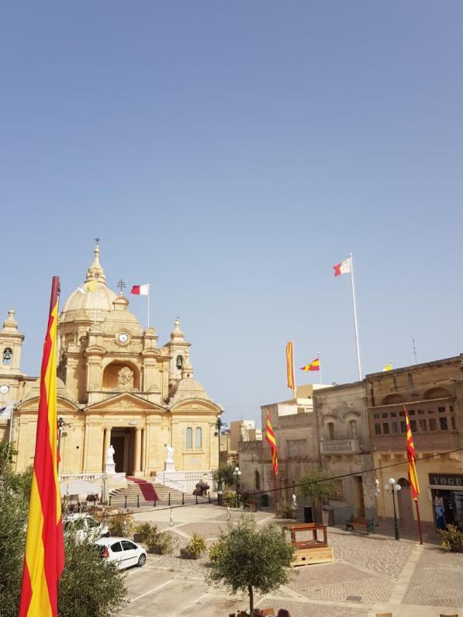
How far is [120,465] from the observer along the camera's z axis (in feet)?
188

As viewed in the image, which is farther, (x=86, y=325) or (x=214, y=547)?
(x=86, y=325)

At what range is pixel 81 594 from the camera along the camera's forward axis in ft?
30.6

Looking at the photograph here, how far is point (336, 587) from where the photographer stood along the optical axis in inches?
728

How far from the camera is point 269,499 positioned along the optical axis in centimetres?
4121

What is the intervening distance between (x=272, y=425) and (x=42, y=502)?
36.5 m

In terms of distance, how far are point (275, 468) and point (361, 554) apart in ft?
40.0

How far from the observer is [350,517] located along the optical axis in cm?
3247

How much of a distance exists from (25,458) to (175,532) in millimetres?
24614

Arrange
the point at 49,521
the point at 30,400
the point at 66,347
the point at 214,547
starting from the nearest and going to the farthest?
the point at 49,521, the point at 214,547, the point at 30,400, the point at 66,347

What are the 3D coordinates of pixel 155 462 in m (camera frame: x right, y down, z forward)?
(-8.01, 16.32, 53.04)

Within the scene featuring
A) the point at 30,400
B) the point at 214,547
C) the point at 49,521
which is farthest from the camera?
the point at 30,400

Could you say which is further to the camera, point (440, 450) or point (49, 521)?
point (440, 450)

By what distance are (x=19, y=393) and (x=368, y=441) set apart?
128 feet

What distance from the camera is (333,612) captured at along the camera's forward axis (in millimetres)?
15761

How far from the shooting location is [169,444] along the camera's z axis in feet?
178

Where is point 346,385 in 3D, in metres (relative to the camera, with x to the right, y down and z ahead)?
(7.89, 5.31, 34.54)

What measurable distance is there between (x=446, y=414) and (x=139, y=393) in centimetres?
3509

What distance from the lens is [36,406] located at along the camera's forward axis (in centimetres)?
4859

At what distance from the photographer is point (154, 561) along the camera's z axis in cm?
2361

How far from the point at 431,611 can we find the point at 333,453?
63.0 feet

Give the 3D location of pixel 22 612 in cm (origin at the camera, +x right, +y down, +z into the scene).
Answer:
(-252, 368, 608)

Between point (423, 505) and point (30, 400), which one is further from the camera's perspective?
point (30, 400)
